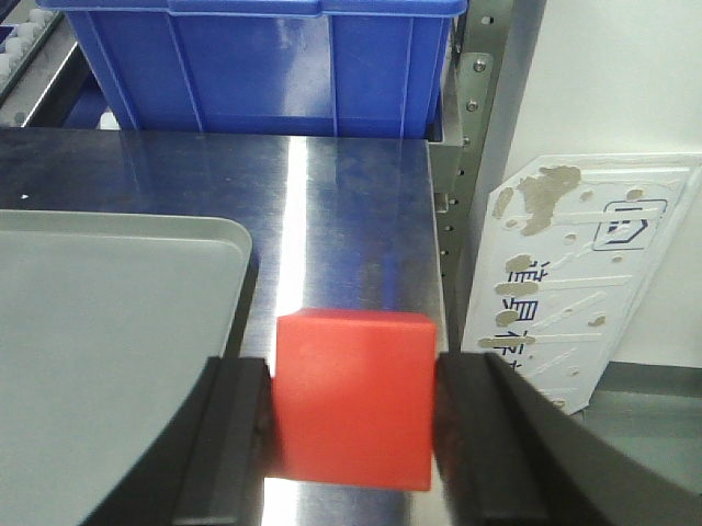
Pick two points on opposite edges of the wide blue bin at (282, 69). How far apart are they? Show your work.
Physical size ≈ 32.1 cm
Opposite edges: (92, 69), (441, 69)
Size in the image = 441 − 92 = 349 px
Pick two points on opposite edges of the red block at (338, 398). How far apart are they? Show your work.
Physical size ≈ 3.2 cm
Opposite edges: (273, 396), (432, 401)
Size in the image = √((432 − 273)² + (401 − 396)²) = 159 px
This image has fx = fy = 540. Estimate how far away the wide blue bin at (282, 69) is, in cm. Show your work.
Distance from the camera = focal length × physical size ÷ size in the image = 540 × 32.1 ÷ 349 = 49.7 cm
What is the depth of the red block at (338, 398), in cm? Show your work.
Distance from the camera = focal length × physical size ÷ size in the image = 540 × 3.2 ÷ 159 = 10.9 cm
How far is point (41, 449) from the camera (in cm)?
29.6
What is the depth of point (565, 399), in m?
1.182
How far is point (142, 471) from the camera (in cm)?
8.0
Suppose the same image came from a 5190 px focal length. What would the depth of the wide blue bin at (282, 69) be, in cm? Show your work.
Distance from the camera = focal length × physical size ÷ size in the image = 5190 × 32.1 ÷ 349 = 477.4 cm
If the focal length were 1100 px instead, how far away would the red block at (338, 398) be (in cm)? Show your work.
Distance from the camera = focal length × physical size ÷ size in the image = 1100 × 3.2 ÷ 159 = 22.1 cm
